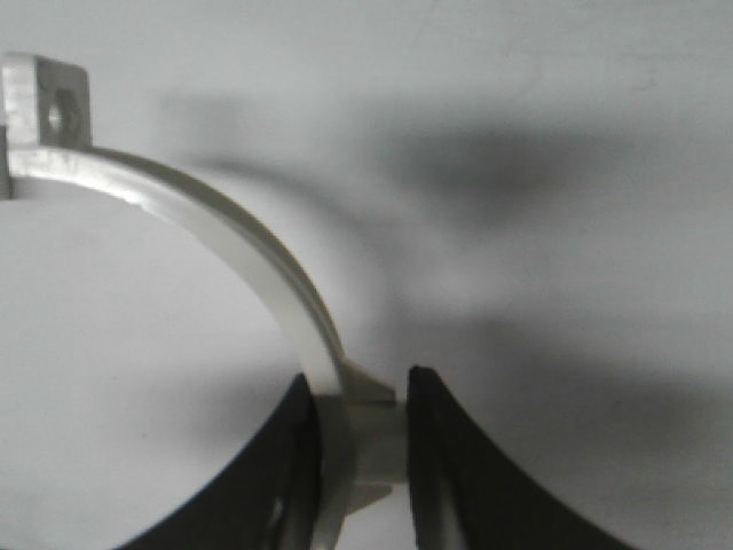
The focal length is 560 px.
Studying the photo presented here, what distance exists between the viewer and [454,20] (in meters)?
0.148

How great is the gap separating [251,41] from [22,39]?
0.060 metres

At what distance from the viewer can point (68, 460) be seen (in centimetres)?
16.3

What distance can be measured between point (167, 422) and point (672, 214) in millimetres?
151

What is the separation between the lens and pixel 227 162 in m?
0.152

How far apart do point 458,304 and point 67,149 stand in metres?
0.102

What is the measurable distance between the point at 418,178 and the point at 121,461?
116 mm

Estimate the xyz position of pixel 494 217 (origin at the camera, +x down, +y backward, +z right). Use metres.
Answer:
(-0.012, -0.154, 0.036)

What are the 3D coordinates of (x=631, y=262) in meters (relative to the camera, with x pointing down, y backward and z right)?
(0.000, -0.155, 0.073)

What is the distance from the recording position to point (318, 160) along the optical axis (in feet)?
0.499

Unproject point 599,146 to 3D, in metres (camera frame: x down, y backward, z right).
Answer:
(-0.031, -0.152, 0.063)

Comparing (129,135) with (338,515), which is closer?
(338,515)

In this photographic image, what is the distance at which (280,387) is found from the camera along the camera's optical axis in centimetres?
15.9

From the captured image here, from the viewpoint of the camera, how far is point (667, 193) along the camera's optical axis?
15.3 cm

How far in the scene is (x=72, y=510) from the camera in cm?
16.4

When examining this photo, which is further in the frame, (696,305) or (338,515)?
(696,305)

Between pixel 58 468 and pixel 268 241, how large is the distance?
0.363 feet

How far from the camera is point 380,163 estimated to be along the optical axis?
0.499 feet

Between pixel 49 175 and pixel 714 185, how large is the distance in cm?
15.8

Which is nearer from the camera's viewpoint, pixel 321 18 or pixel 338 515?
pixel 338 515

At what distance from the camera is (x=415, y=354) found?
15.8 centimetres
